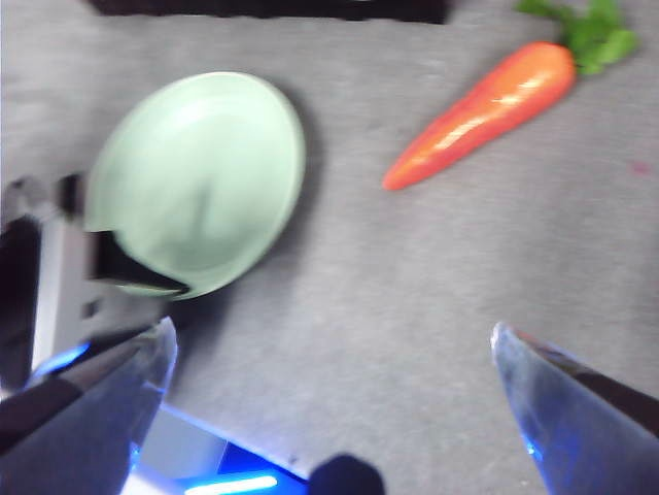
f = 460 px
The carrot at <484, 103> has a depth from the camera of 30.9 cm.
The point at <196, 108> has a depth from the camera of 43.3 cm.
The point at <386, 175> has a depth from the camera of 35.2 cm.
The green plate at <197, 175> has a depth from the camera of 41.0 cm.
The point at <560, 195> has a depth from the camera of 30.6 cm.
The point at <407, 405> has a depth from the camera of 30.2 cm.
